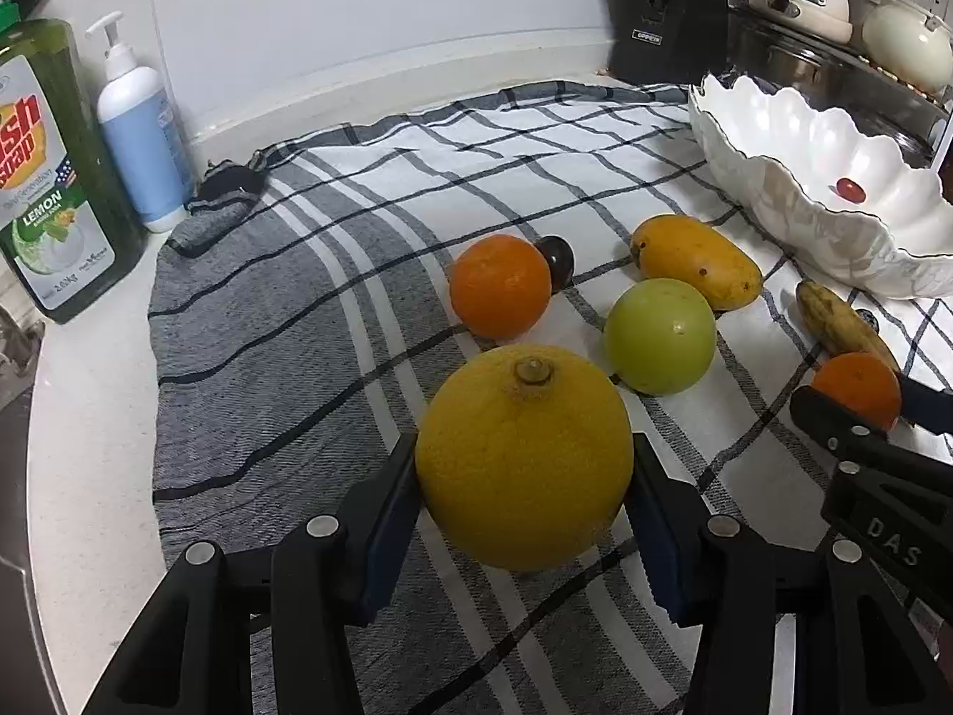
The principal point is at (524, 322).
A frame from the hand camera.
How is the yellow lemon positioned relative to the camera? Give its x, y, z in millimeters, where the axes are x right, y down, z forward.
1, 23, 83
